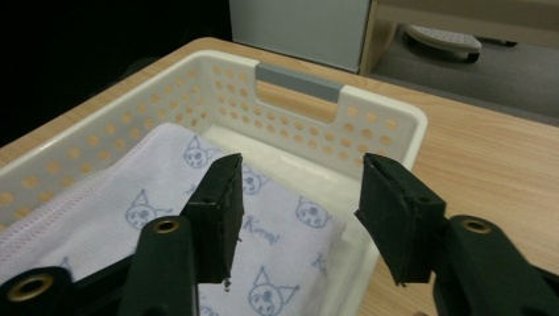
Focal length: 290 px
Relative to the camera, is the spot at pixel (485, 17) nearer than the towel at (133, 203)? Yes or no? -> no
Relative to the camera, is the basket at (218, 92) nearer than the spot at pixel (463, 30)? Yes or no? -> yes
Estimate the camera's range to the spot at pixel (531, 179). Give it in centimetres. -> The spot at pixel (531, 179) sits about 25.4 cm away.
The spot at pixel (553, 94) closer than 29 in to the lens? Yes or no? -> no
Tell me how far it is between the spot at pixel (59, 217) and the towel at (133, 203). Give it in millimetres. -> It comes to 43 mm.
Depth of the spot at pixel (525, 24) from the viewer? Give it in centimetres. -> About 97.5 cm.
